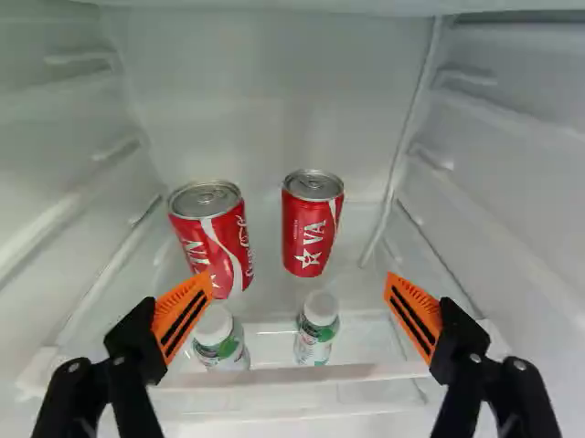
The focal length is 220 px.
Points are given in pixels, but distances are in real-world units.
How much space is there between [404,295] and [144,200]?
0.34 m

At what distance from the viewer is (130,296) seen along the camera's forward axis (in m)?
0.28

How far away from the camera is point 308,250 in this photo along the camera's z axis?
215mm

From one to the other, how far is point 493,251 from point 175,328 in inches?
10.56

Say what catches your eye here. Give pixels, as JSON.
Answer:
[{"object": "fridge shelf", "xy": [274, 376]}]

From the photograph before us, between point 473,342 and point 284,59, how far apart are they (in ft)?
1.05

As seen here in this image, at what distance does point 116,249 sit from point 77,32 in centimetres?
22.4

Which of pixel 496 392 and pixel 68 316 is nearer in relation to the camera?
pixel 496 392

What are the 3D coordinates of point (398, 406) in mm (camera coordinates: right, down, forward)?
(133, 248, 298)

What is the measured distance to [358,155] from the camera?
0.34 meters

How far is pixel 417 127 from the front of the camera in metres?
0.32

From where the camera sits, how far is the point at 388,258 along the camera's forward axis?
398 millimetres

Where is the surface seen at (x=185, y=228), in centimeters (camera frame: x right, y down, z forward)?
(-8.7, 0.1, 16.3)

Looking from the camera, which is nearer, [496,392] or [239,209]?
[496,392]

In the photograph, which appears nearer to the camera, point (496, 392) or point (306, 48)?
point (496, 392)

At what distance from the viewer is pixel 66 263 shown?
0.643 feet

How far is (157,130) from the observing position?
1.000 ft

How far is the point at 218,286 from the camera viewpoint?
0.656 feet
